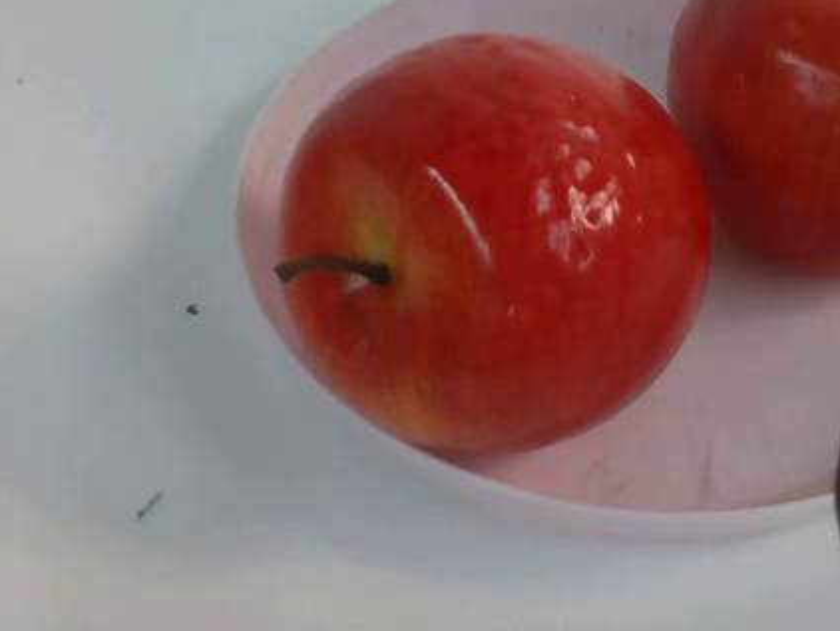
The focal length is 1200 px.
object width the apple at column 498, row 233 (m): 0.080
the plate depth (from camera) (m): 0.248
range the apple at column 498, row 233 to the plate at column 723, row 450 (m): 0.084
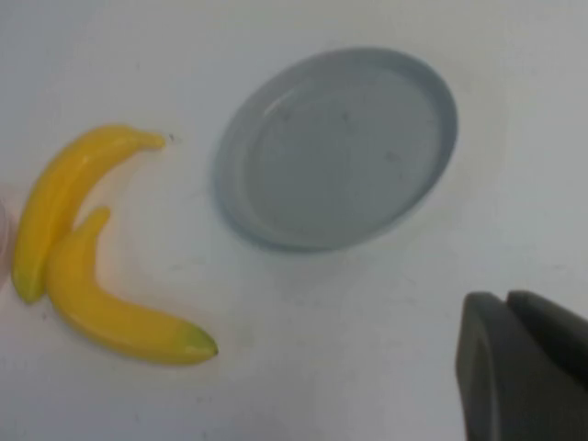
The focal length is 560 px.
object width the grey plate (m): 0.196
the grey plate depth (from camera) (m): 0.444
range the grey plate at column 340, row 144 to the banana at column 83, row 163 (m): 0.226
